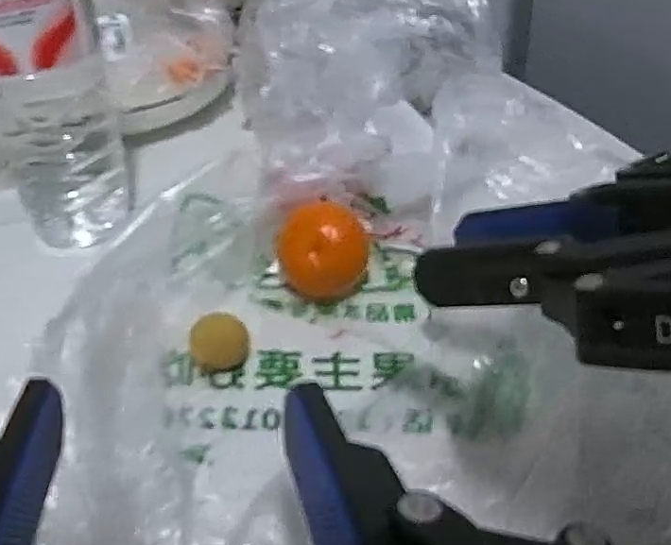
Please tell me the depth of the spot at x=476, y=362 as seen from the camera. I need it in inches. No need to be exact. about 10 in
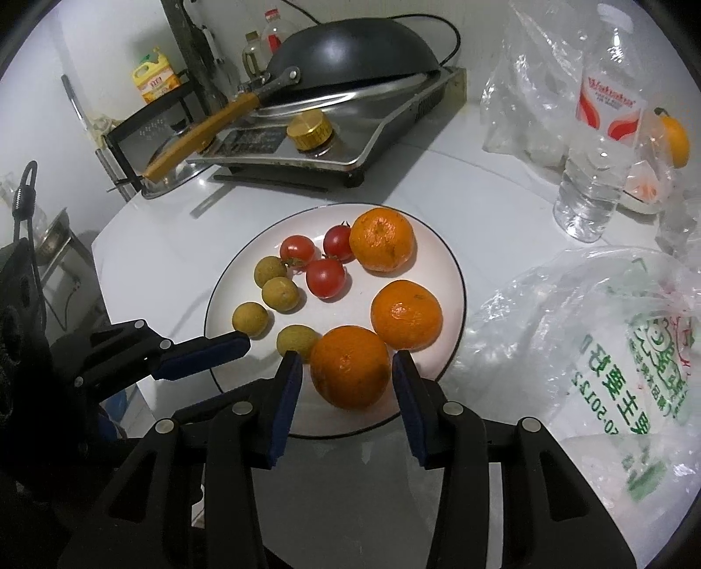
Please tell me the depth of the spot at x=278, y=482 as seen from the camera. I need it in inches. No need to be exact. about 5 in
